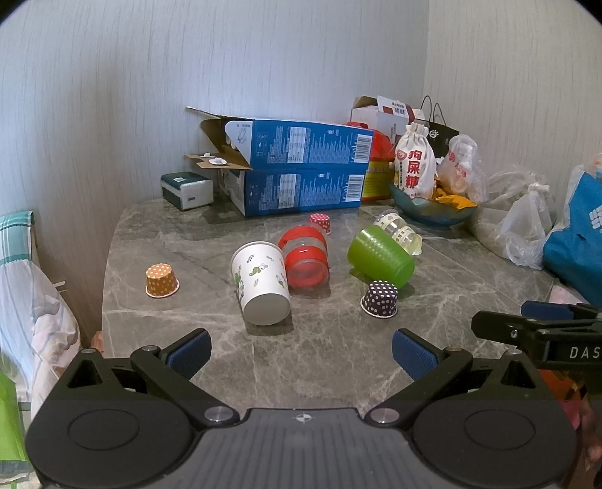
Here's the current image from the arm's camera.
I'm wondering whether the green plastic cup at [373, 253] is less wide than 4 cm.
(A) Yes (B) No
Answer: B
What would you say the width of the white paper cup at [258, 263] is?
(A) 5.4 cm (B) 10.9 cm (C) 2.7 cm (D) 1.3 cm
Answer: A
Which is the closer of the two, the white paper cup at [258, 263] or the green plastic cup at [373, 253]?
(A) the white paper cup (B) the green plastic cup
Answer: A
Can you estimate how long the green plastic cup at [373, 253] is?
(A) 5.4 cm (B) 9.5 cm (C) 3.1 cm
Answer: B
